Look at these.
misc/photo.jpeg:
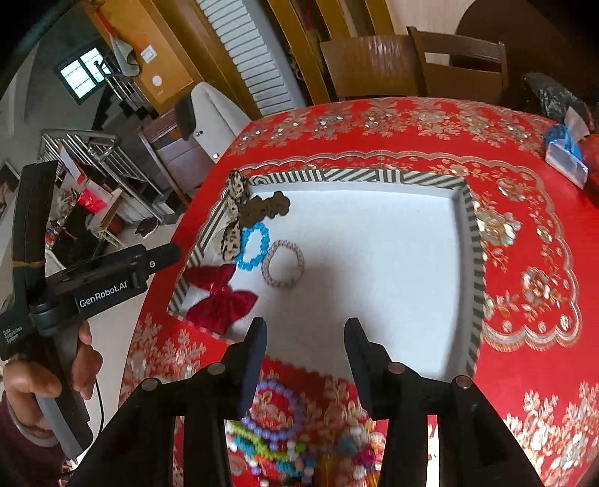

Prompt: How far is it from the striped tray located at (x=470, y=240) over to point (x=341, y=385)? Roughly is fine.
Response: Close to 19 centimeters.

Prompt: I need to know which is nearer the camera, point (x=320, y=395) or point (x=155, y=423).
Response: Point (x=155, y=423), I think.

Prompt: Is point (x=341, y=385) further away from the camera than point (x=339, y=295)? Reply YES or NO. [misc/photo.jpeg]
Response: NO

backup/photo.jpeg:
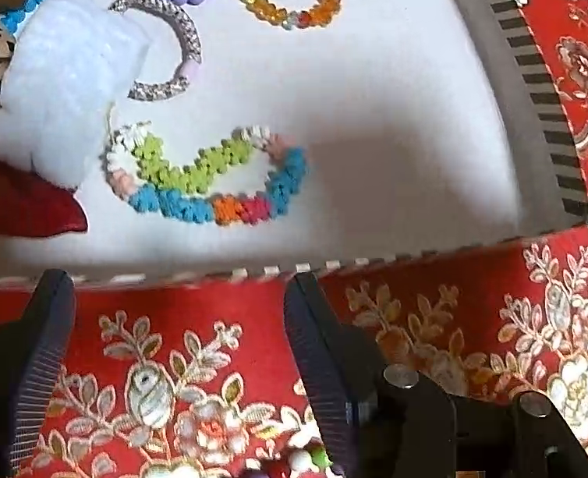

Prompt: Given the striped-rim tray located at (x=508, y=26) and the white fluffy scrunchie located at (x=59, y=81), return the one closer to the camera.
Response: It's the white fluffy scrunchie.

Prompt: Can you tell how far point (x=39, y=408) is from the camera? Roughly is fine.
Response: The camera is 8 centimeters from point (x=39, y=408).

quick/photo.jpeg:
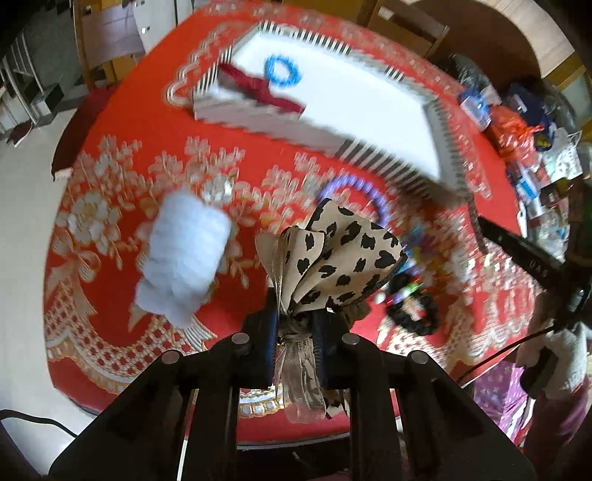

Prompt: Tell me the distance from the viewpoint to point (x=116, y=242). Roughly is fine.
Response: Approximately 14 centimeters.

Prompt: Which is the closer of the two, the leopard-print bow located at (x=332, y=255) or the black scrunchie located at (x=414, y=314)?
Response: The leopard-print bow, it seems.

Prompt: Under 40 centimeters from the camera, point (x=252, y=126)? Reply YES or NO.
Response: YES

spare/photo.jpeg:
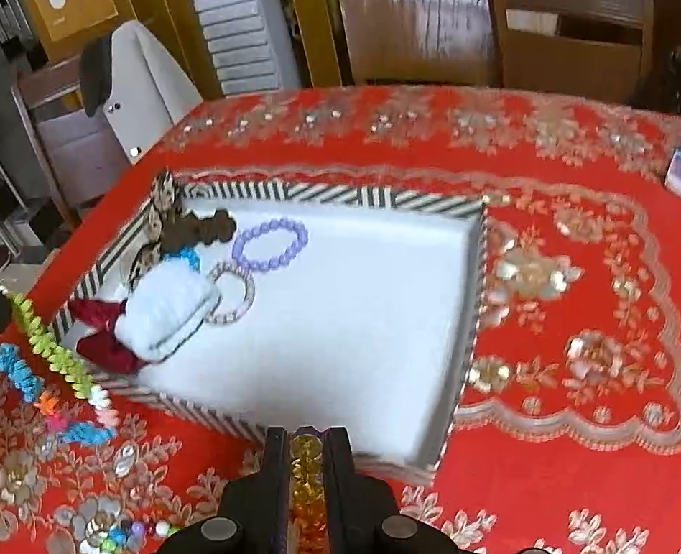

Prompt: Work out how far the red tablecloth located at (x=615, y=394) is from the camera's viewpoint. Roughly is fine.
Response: 25 centimeters.

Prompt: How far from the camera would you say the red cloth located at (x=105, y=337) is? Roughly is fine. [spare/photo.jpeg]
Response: It's roughly 30 centimeters from the lens.

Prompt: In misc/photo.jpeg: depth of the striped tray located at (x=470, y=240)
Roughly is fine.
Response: That's 19 centimeters.

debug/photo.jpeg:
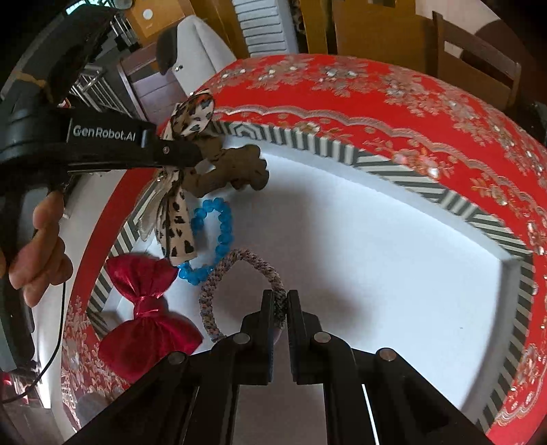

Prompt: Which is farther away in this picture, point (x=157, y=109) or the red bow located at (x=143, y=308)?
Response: Point (x=157, y=109) is the farther one.

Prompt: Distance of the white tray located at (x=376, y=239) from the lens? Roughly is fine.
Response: Looks like 14 centimeters.

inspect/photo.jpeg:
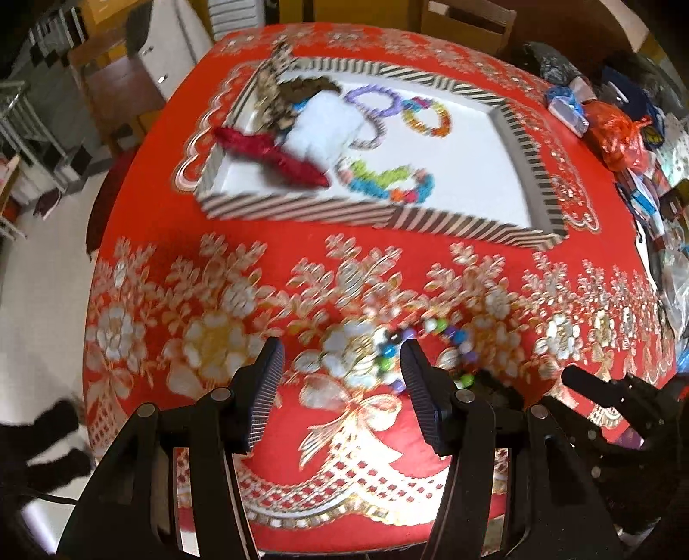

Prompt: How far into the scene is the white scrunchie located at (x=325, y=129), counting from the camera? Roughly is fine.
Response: The depth is 19 centimeters.

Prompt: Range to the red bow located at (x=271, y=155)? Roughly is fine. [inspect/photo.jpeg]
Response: About 19 centimeters.

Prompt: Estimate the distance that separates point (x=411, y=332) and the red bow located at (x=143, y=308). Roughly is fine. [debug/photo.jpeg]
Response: Around 19 centimeters.

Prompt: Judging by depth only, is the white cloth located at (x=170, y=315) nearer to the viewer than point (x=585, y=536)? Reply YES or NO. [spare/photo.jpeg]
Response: NO

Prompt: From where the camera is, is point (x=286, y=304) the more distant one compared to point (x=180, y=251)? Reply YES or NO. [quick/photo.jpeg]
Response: NO

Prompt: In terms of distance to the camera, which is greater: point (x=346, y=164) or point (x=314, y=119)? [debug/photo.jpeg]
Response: Point (x=314, y=119), by depth.

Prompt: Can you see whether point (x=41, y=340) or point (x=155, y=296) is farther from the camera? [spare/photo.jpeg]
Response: I think point (x=155, y=296).

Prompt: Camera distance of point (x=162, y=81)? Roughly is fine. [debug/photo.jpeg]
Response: The depth is 52 centimeters.

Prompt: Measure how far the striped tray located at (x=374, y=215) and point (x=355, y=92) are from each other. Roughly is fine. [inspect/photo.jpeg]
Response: Looks like 19 centimeters.

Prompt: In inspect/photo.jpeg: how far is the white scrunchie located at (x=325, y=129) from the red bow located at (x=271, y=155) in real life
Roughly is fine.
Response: That's roughly 5 centimeters.

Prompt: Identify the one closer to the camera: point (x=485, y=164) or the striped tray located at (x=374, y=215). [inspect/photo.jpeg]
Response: The striped tray located at (x=374, y=215) is closer to the camera.

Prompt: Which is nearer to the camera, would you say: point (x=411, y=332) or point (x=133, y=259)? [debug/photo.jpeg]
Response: Point (x=411, y=332), it seems.

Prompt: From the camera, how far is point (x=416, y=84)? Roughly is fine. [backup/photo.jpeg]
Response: It's roughly 24 centimeters from the lens.

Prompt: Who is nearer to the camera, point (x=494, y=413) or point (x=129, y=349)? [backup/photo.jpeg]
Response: Going with point (x=494, y=413).

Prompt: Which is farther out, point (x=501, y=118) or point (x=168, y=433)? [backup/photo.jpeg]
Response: I think point (x=501, y=118).

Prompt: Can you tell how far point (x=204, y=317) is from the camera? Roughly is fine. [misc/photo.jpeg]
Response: That's 22 centimeters.

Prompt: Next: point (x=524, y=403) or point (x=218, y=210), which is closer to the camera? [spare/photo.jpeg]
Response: Point (x=524, y=403) is nearer the lens.

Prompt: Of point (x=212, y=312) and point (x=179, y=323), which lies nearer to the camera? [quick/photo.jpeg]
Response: Point (x=179, y=323) sits closer.

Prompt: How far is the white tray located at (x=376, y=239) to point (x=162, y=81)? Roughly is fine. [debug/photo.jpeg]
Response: Straight line: 87 centimeters.

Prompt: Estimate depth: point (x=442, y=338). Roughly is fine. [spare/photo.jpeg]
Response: Close to 30 centimeters.

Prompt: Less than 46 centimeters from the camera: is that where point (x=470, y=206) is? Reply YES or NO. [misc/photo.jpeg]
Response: YES

